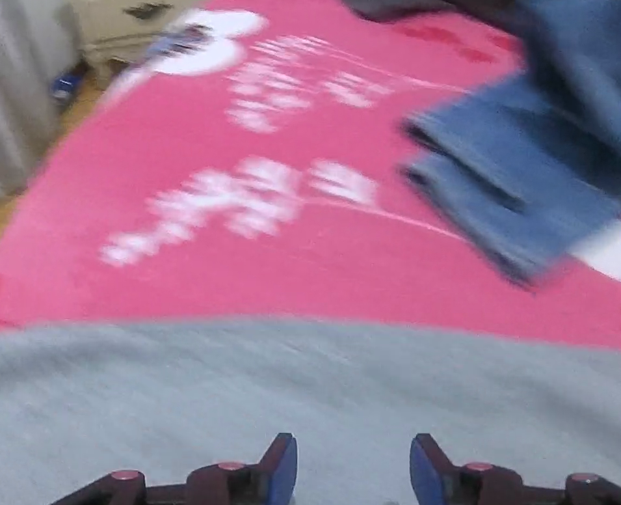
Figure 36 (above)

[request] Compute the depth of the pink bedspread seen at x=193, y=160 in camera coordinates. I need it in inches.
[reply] About 14.3 inches
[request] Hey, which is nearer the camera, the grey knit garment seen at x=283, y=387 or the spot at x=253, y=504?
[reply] The spot at x=253, y=504
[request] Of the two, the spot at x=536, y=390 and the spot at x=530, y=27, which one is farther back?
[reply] The spot at x=530, y=27
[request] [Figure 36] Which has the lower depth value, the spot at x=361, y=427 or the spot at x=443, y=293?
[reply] The spot at x=361, y=427
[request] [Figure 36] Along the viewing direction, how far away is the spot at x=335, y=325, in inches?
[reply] About 10.0 inches
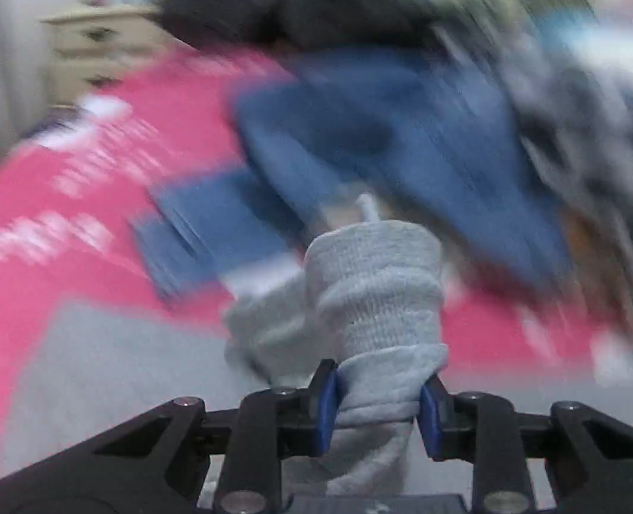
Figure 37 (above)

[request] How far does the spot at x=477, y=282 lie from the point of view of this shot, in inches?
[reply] About 15.5 inches
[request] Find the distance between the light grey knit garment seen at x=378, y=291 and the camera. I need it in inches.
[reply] About 5.5 inches
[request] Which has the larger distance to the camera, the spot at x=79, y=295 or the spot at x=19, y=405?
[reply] The spot at x=79, y=295
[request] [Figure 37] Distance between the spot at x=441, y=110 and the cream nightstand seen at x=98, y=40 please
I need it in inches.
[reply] About 54.8 inches
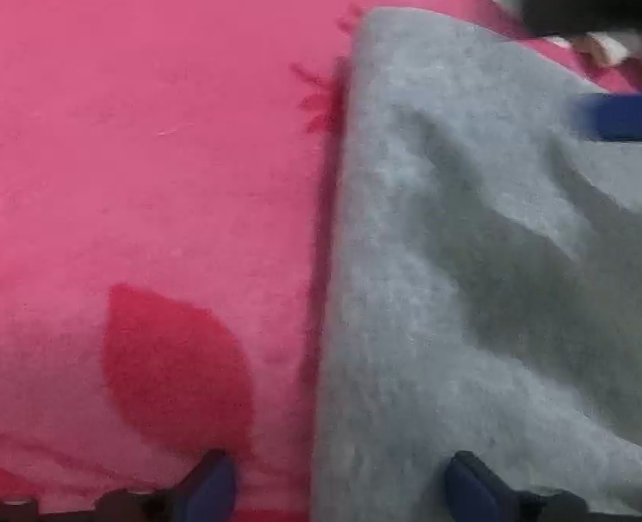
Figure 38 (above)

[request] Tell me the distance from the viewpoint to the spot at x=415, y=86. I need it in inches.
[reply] About 7.3 inches
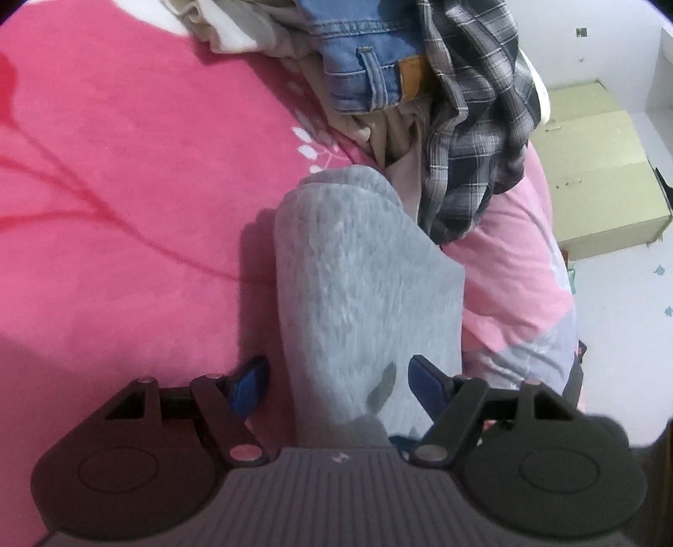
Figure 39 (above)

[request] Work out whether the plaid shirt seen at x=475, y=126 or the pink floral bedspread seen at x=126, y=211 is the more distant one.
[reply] The plaid shirt
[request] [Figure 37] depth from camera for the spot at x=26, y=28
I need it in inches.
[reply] About 50.7 inches
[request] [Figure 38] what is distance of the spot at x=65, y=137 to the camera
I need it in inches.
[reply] About 6.3 inches
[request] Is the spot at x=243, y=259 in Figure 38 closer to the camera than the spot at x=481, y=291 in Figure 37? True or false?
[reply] True
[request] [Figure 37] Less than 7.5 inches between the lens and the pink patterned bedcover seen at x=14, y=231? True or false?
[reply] False
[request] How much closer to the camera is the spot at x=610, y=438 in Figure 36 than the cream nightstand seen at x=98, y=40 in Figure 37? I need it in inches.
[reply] 42.3 inches
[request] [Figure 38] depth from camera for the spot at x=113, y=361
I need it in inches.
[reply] About 5.6 inches
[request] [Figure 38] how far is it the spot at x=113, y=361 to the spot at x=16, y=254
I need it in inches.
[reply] About 1.6 inches
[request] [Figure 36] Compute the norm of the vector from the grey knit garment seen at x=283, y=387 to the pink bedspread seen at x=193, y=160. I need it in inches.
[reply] About 8.0 inches
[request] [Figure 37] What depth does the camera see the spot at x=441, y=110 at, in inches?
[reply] About 15.0 inches
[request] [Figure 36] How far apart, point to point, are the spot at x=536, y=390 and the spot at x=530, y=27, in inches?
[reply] About 10.6 inches
